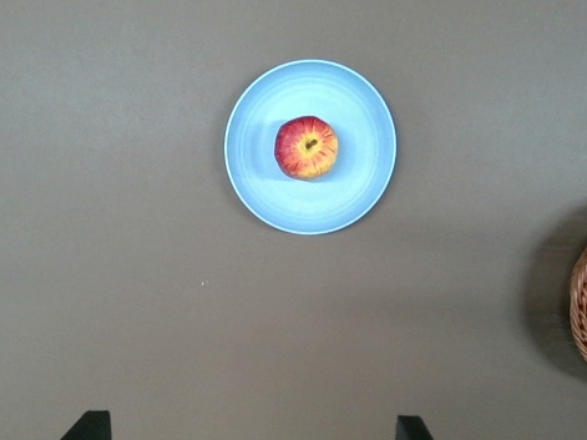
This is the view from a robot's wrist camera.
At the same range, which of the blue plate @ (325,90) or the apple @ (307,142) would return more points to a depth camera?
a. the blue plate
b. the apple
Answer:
a
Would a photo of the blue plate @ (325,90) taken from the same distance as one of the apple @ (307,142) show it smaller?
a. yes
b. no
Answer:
b
